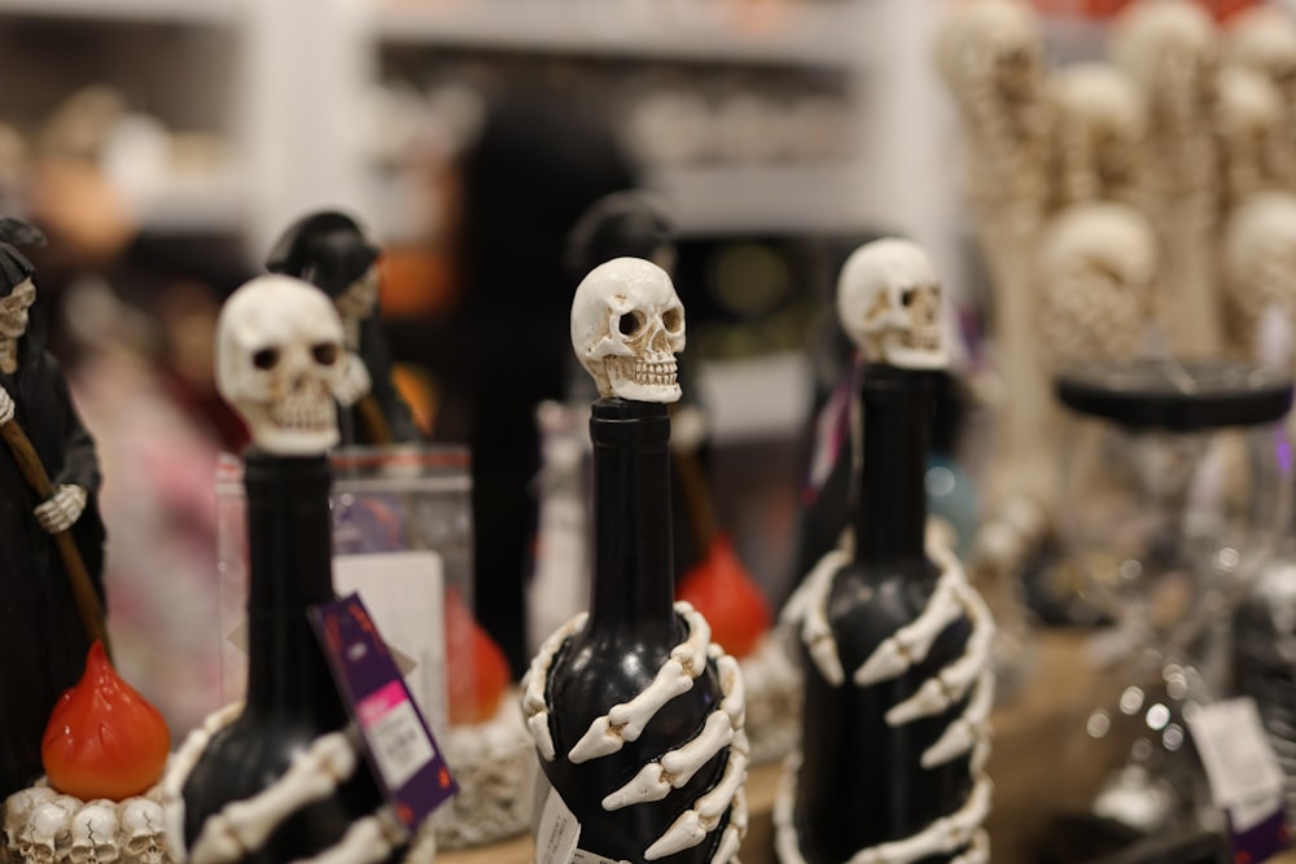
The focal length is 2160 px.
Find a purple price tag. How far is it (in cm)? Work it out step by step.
Position in the image: (382, 710)
Opposite edges: (333, 601), (429, 814)
Apparent span = √((429 - 333)² + (814 - 601)²) = 234 px
Physical span ≈ 7.4 cm
Depth = focal length × physical span / apparent span = 2160 × 7.4 / 234 = 68.3 cm
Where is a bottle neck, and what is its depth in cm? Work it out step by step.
Position in the image: (288, 582)
Opposite edges: (288, 457), (288, 714)
Apparent span = 714 - 457 = 257 px
Physical span ≈ 8.1 cm
Depth = focal length × physical span / apparent span = 2160 × 8.1 / 257 = 68.1 cm
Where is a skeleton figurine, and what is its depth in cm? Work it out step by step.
Position in the image: (357, 308)
Opposite edges: (315, 213), (390, 441)
Apparent span = √((390 - 315)² + (441 - 213)²) = 240 px
Physical span ≈ 9.7 cm
Depth = focal length × physical span / apparent span = 2160 × 9.7 / 240 = 87.3 cm
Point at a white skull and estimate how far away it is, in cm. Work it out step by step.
Position in the image: (281, 363)
Opposite edges: (266, 276), (298, 455)
Apparent span = √((298 - 266)² + (455 - 276)²) = 182 px
Physical span ≈ 5.7 cm
Depth = focal length × physical span / apparent span = 2160 × 5.7 / 182 = 67.6 cm
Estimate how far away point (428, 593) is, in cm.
85.3
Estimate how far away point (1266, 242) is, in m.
1.143
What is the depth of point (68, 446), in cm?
78.6
